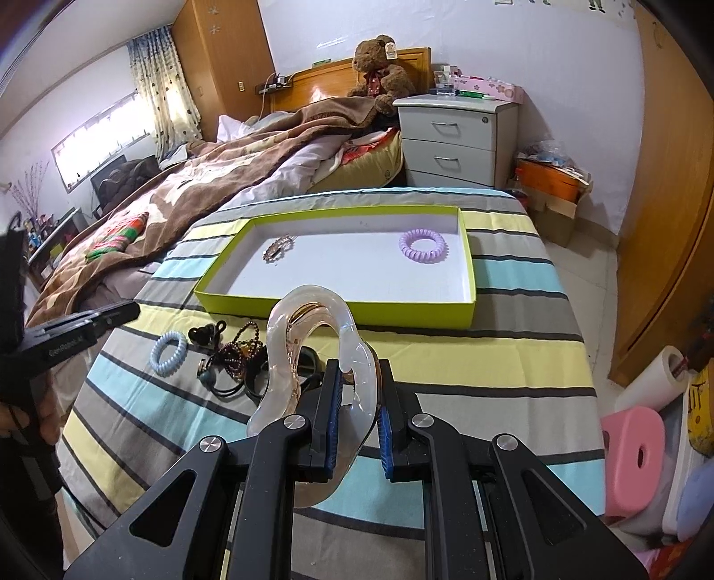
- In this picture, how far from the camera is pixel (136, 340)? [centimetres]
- Pixel (136, 340) sits about 27.8 centimetres away.
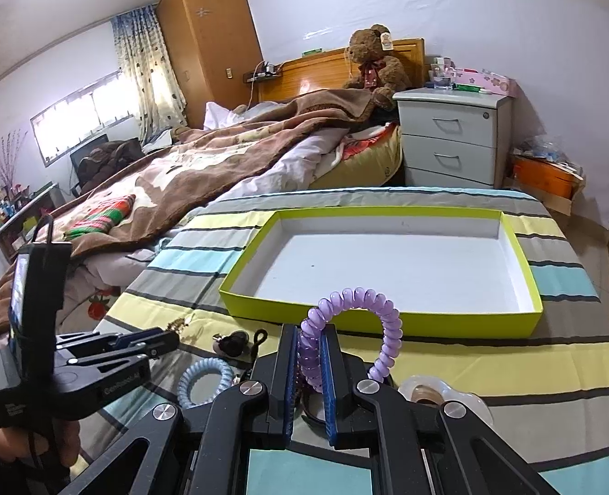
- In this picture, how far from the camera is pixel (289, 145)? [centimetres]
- Pixel (289, 145) sits about 85.6 centimetres away.
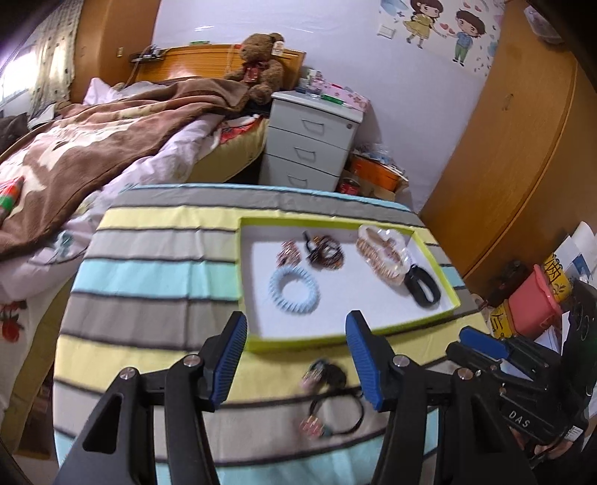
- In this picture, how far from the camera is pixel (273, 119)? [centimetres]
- Pixel (273, 119) sits about 89.4 centimetres away.
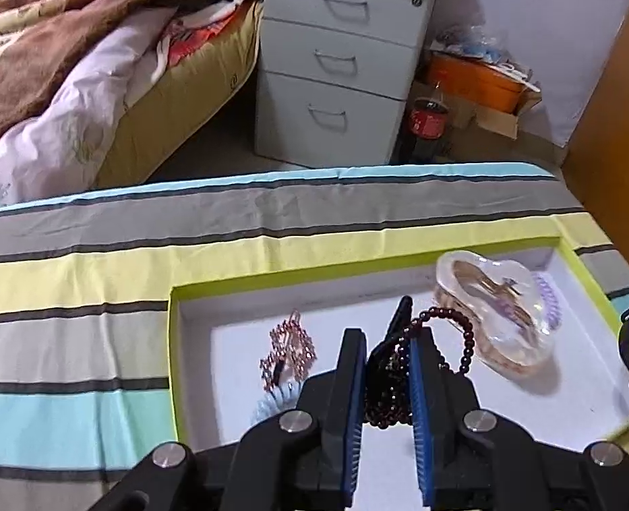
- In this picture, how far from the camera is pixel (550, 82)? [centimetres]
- Pixel (550, 82) sits about 115.8 centimetres away.
